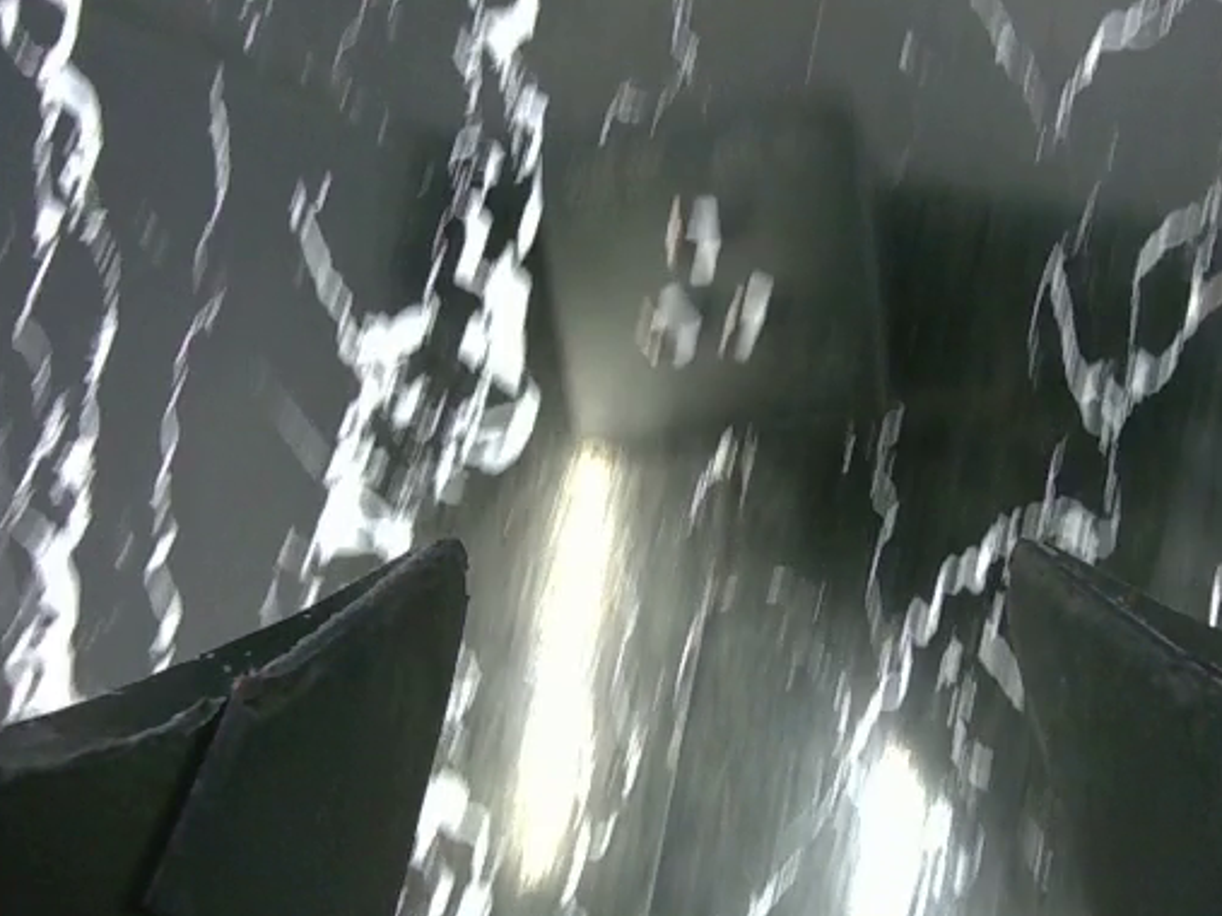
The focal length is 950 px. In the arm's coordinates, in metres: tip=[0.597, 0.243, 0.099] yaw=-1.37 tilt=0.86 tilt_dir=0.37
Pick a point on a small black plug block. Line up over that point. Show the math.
Small black plug block: pixel (714, 297)
Going straight down, the gripper lands at: (802, 510)
Error right in the image ≈ -0.020 m
Error up in the image ≈ 0.052 m
Image right, in the arm's axes = (cos(yaw), sin(yaw)) = (cos(-1.37), sin(-1.37)) = (0.199, -0.980)
Image up, in the arm's axes = (-sin(yaw), cos(yaw)) = (0.980, 0.199)
Move = error right · image right + error up · image up = -0.020 · (0.199, -0.980) + 0.052 · (0.980, 0.199) = (0.047, 0.030) m
Target = tip + move = (0.597, 0.243) + (0.047, 0.030) = (0.644, 0.273) m
Distance to move = √(0.047² + 0.030²) = 0.056 m
Already lined up (within 0.02 m)? 0.056 ≥ 0.02, so no
